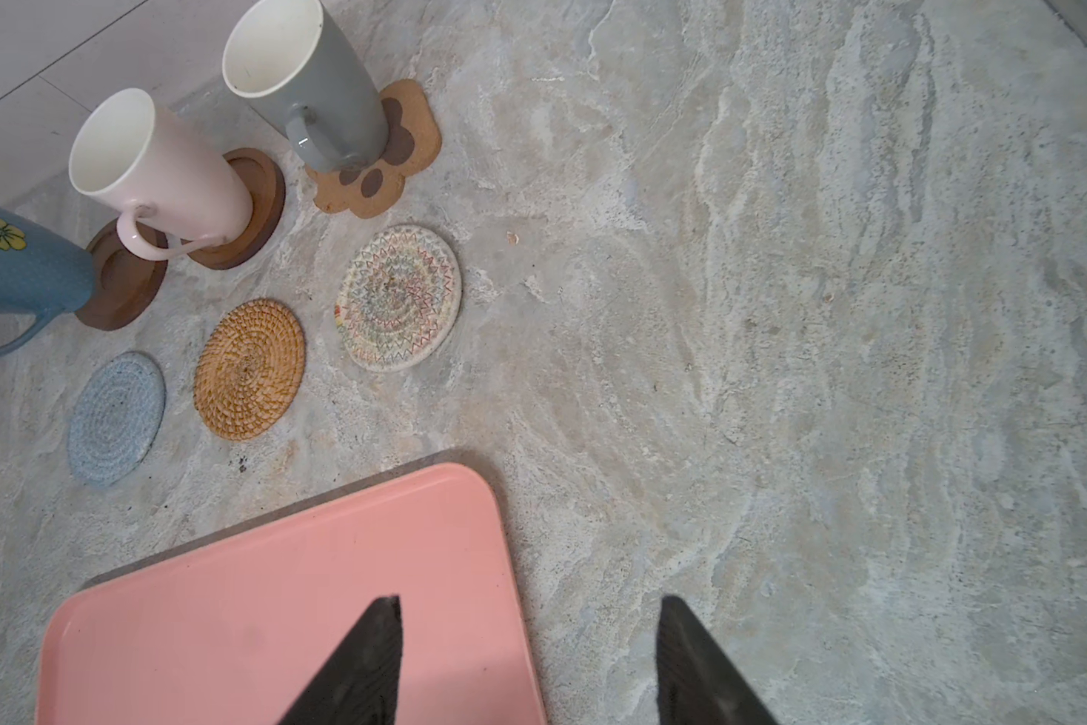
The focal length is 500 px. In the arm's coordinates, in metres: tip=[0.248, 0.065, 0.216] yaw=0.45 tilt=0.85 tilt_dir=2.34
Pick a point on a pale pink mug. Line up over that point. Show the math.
Pale pink mug: at (144, 164)
Where the gripper would land: (636, 560)
Offset right in the image ~ -0.298 m
Offset up in the image ~ 0.237 m
Image right, in the arm's axes = (cos(yaw), sin(yaw)) = (cos(0.45), sin(0.45)) = (0.900, 0.435)
Image up, in the arm's axes = (-sin(yaw), cos(yaw)) = (-0.435, 0.900)
Move = offset right * image right + offset up * image up = -0.298 * (0.900, 0.435) + 0.237 * (-0.435, 0.900) = (-0.371, 0.084) m
Goal = tip + move = (0.248, 0.065) + (-0.371, 0.084) = (-0.123, 0.149) m
Distance to move = sqrt((-0.371)**2 + 0.084**2) = 0.380 m
Lined up already (within 0.02 m)? 0.380 >= 0.02, so no
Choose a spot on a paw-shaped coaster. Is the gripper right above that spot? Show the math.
Paw-shaped coaster: at (361, 192)
Where the gripper would land: (636, 560)
Offset right in the image ~ -0.198 m
Offset up in the image ~ 0.259 m
Image right, in the arm's axes = (cos(yaw), sin(yaw)) = (cos(0.45), sin(0.45)) = (0.900, 0.435)
Image up, in the arm's axes = (-sin(yaw), cos(yaw)) = (-0.435, 0.900)
Move = offset right * image right + offset up * image up = -0.198 * (0.900, 0.435) + 0.259 * (-0.435, 0.900) = (-0.291, 0.147) m
Goal = tip + move = (0.248, 0.065) + (-0.291, 0.147) = (-0.043, 0.212) m
Distance to move = sqrt((-0.291)**2 + 0.147**2) = 0.326 m
Lined up (within 0.02 m)? 0.326 >= 0.02, so no
